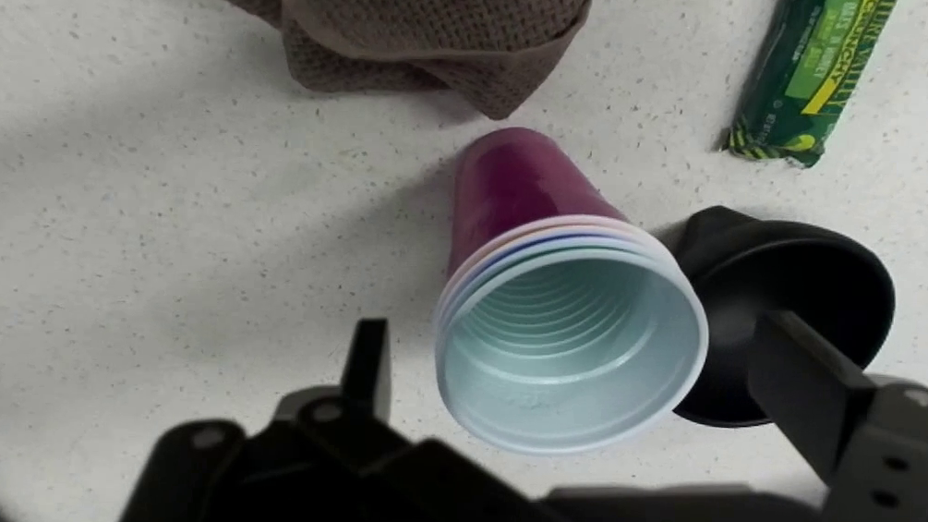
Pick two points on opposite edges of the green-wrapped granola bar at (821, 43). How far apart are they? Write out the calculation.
True size ≈ 4.3 cm
Endpoints: (774, 21), (865, 64)
Size in the image = sqrt((865 - 774)^2 + (64 - 21)^2) = 101 px
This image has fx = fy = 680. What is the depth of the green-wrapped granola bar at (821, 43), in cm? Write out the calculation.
Distance = focal length * true size / size in the image = 680 * 4.3 / 101 = 29.0 cm
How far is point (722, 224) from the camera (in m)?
0.342
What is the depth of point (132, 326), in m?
0.384
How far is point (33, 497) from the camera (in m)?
0.459
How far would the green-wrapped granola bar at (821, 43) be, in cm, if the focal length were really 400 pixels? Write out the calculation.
Distance = focal length * true size / size in the image = 400 * 4.3 / 101 = 17.0 cm
